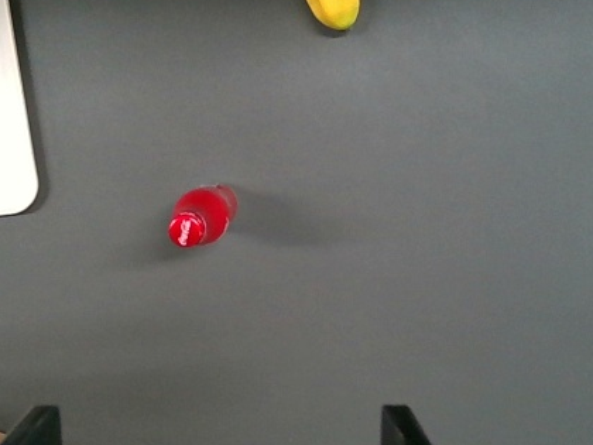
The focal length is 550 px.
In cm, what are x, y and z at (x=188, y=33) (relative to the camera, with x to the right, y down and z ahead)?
(-11.8, -20.6, 58.4)

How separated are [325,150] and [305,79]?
8.0 centimetres

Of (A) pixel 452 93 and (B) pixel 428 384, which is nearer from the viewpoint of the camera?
(A) pixel 452 93

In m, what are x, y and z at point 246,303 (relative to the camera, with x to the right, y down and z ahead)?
(-0.059, 0.094, 0.631)

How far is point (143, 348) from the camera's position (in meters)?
0.631

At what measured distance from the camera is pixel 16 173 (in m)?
0.594

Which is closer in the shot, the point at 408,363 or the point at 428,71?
the point at 428,71

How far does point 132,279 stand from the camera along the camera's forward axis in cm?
61.9

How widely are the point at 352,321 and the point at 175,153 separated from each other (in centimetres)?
28.0

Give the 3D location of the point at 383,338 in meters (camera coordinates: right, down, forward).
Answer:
(0.100, 0.136, 0.646)

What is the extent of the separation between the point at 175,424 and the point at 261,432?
0.105 m

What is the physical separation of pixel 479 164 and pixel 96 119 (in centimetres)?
42.9

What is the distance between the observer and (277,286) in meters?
0.630

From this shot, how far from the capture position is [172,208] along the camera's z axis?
609mm

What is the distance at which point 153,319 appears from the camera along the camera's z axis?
62.7 centimetres

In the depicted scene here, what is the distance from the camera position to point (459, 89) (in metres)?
0.610

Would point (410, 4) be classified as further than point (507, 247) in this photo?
No

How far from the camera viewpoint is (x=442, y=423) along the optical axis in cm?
66.6

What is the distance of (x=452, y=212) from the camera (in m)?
0.629

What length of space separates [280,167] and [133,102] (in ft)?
0.584

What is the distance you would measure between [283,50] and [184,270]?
0.270 m
